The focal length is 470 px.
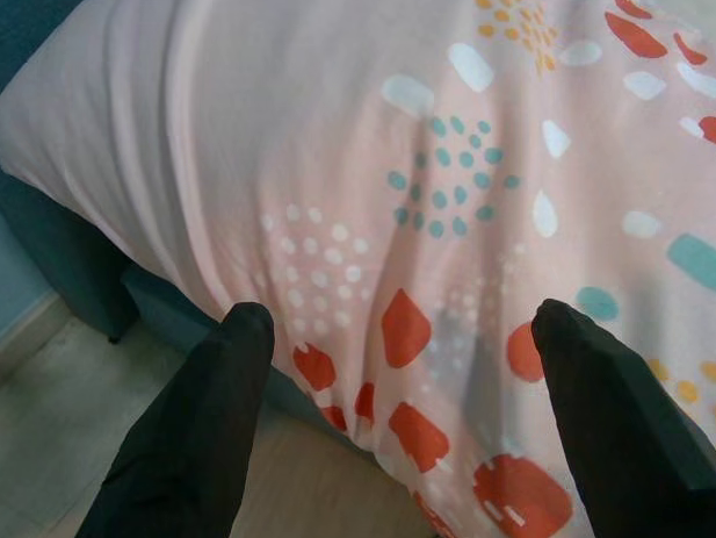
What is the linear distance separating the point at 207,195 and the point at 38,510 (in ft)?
1.777

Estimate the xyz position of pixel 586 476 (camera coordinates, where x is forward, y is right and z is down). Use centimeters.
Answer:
(7.9, 3.9, 3.5)

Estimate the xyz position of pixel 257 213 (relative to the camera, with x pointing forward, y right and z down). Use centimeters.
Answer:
(20.1, -4.3, -2.4)

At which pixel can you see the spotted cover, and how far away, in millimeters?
(455, 196), 187 millimeters

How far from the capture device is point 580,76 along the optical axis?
0.705ft

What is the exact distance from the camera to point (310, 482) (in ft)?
2.028

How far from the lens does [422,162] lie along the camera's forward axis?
0.188 meters

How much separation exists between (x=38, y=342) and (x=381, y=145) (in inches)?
25.24

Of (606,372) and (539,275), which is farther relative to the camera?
(539,275)

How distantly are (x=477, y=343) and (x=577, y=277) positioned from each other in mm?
47

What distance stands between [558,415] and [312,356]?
136mm

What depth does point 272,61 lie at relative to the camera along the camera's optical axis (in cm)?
20.7

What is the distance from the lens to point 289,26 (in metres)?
0.211

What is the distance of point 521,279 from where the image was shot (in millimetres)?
178

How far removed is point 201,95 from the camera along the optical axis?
0.212 meters

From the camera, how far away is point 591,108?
20.7 centimetres

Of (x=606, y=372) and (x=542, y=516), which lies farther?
(x=542, y=516)

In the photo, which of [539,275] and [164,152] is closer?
[539,275]
